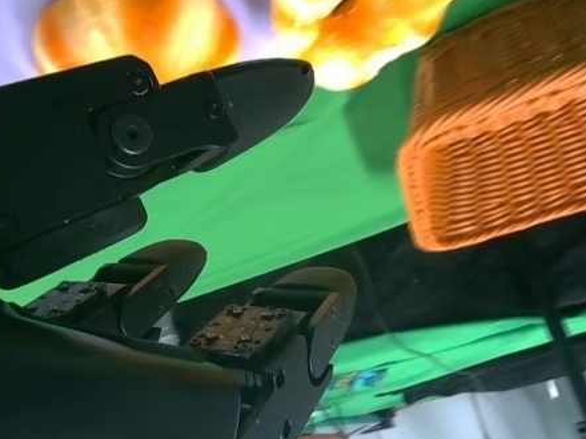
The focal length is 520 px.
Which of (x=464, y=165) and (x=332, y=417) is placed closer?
(x=464, y=165)

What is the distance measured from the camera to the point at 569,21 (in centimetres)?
29.4

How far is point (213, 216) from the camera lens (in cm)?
46.6

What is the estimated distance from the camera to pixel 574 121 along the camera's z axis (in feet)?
1.415

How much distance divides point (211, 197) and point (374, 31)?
22.2cm

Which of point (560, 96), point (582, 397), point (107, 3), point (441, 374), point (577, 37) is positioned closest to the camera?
point (107, 3)

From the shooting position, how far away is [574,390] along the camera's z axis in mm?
723

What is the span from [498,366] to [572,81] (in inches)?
35.77

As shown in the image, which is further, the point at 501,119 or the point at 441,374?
the point at 441,374

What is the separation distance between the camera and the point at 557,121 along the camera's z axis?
0.433m

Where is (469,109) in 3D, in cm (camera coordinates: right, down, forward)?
(9.2, -5.8, 28.4)

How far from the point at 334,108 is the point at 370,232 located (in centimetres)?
23.2

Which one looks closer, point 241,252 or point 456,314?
point 241,252

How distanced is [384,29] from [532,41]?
9.8 cm

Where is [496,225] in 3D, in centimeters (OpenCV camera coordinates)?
(16.3, 0.6, 43.2)

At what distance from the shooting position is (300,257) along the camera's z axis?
59.3cm

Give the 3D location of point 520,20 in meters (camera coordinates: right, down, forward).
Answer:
(0.131, -0.115, 0.318)

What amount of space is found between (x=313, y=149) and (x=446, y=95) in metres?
0.130

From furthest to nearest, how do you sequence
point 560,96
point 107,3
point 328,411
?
point 328,411 > point 560,96 > point 107,3

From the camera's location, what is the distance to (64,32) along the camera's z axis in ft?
0.757

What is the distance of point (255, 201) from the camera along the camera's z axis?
46.0cm

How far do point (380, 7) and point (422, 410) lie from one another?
5.706ft

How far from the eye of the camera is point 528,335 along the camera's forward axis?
0.868 meters
